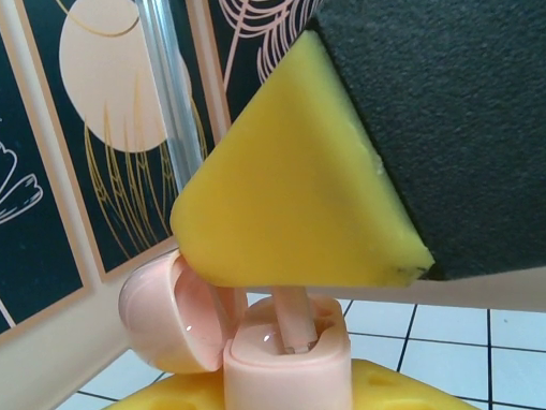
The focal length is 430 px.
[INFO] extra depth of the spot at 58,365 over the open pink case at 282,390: 20 inches.
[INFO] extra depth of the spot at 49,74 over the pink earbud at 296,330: 21 inches.
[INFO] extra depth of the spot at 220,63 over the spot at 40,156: 7 inches.
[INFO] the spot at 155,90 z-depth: 30 inches.
